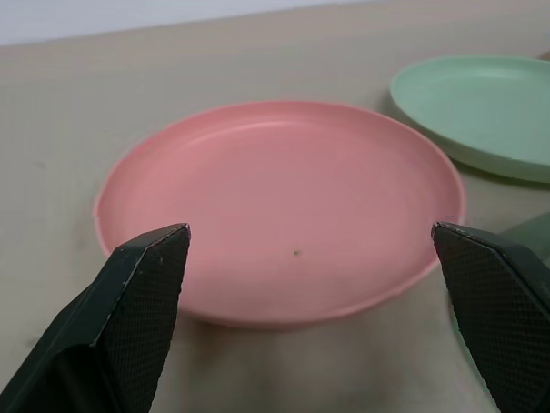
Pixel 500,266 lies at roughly 7 cm from the camera.
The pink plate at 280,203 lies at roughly 21 cm from the camera.
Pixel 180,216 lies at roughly 20 cm from the camera.
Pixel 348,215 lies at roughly 20 cm from the camera.
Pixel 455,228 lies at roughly 9 cm from the camera.
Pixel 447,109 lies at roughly 29 cm from the camera.
